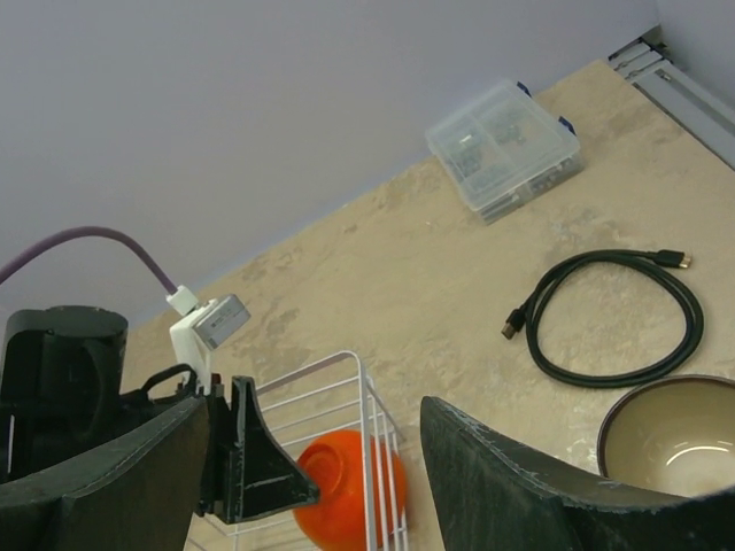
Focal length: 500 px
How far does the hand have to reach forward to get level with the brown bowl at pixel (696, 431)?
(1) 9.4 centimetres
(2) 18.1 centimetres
1
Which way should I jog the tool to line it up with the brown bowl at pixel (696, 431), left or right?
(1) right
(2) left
1
